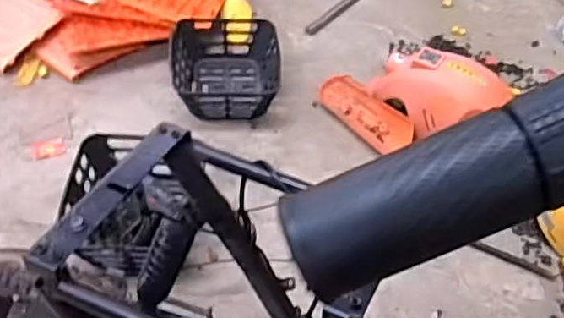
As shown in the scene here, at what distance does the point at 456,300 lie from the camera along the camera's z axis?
1.289 m

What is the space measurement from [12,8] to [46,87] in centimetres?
31.6

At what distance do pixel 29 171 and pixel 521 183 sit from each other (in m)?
1.540

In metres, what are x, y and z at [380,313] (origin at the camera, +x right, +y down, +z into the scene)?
(0.211, 0.329, 1.244)

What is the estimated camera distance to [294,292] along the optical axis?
77.8 centimetres

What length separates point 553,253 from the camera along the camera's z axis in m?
1.392

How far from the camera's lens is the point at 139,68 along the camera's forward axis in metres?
1.861

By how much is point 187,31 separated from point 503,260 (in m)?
1.088

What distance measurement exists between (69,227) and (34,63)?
139.5 centimetres

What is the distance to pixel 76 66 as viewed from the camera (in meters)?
1.810

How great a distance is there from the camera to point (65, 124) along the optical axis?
5.462ft

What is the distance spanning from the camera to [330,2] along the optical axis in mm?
2189

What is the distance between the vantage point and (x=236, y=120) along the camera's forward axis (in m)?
1.681

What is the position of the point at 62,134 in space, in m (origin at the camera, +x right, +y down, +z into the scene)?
(-0.561, -0.053, 1.639)

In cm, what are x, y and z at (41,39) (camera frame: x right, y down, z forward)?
(-67.3, -32.4, 184.9)

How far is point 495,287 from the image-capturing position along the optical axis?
1330 millimetres
